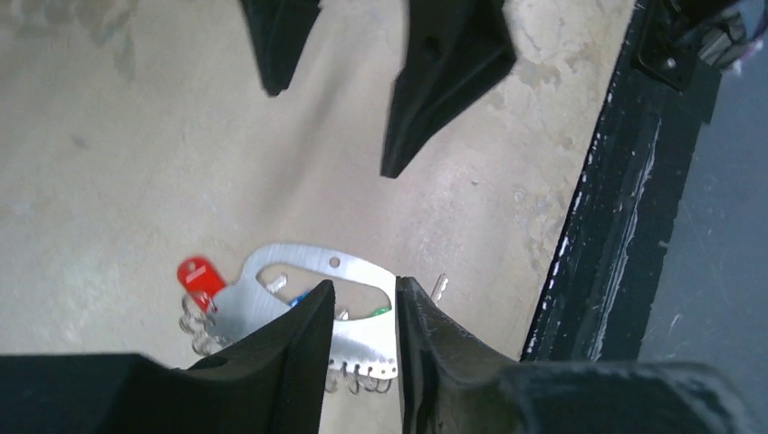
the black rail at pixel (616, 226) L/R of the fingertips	right
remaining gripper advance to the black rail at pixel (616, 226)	16 centimetres
